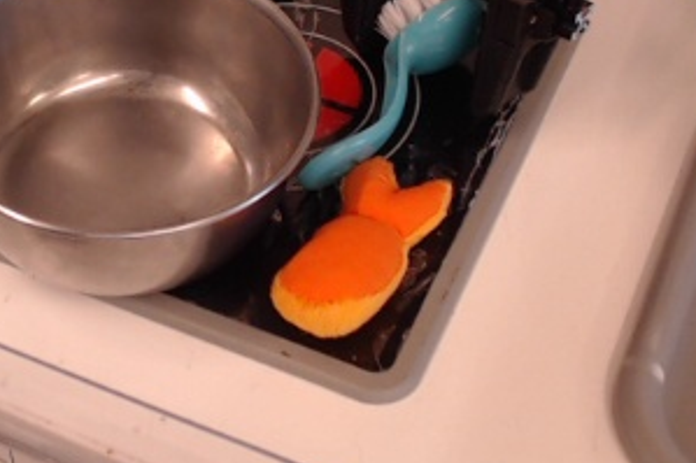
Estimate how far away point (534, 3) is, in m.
0.431
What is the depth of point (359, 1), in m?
0.485
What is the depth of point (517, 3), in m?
0.434
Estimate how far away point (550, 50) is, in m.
0.464
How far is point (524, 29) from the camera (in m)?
0.437
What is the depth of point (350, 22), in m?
0.494
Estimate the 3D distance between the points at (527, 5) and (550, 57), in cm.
3.8
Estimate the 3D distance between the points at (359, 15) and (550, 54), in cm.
6.7
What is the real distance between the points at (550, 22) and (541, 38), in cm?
0.8
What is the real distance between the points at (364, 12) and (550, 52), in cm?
6.6
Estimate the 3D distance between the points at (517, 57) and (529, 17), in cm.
1.5
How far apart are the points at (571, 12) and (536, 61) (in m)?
0.039
